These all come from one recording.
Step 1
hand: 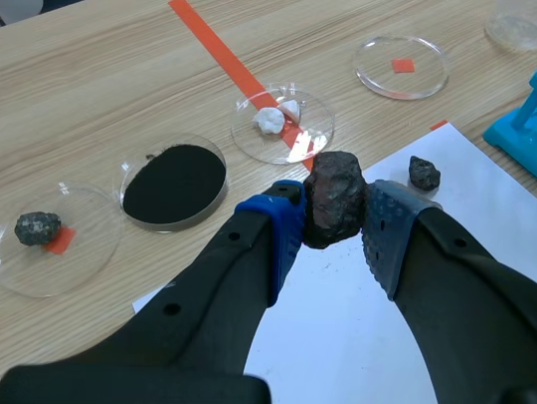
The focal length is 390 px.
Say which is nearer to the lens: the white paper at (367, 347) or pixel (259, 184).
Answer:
the white paper at (367, 347)
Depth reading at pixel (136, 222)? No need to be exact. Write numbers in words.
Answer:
thirty centimetres
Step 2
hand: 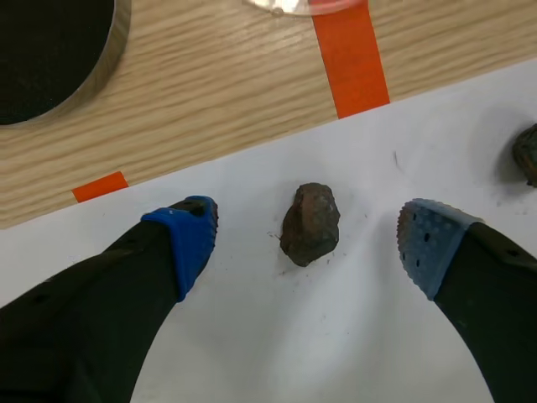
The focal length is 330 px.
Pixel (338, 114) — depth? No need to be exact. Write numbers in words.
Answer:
twelve centimetres
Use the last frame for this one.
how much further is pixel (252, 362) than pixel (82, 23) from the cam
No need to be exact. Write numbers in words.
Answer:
three centimetres
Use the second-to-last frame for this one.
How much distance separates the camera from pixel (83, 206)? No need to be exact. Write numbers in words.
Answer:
thirty-one centimetres
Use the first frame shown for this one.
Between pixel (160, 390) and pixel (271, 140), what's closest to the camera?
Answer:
pixel (160, 390)
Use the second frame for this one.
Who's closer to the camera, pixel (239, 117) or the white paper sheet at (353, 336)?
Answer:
pixel (239, 117)
